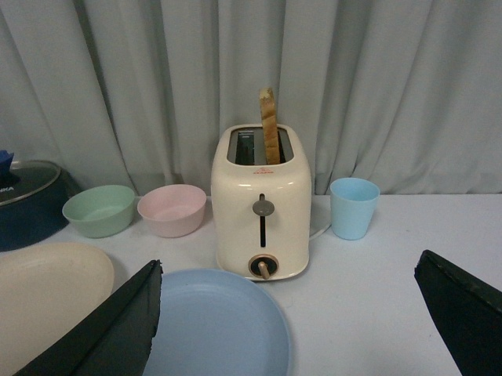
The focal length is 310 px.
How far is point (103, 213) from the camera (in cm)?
57.1
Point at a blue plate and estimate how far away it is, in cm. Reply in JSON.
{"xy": [222, 327], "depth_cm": 36.6}
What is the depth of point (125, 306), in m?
0.08
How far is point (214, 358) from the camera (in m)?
0.33
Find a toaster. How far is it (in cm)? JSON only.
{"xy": [262, 200], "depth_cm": 34.5}
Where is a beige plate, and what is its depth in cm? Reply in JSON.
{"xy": [55, 283], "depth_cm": 42.5}
